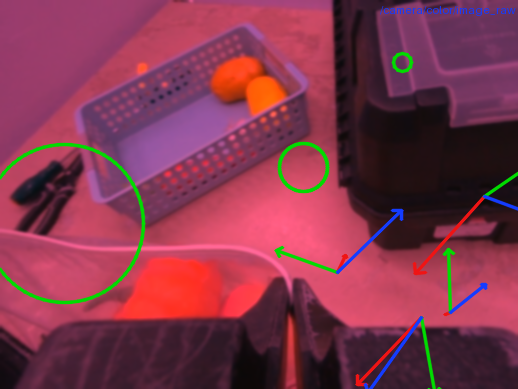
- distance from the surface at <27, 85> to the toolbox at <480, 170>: 771 mm
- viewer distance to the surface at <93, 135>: 528 mm
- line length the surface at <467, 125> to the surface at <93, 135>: 487 mm
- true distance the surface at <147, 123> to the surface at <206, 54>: 151 mm
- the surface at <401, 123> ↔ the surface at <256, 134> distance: 257 mm
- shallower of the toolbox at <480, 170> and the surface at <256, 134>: the toolbox at <480, 170>
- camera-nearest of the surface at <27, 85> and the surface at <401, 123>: the surface at <401, 123>
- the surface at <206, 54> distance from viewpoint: 565 mm
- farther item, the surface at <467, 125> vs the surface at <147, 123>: the surface at <147, 123>
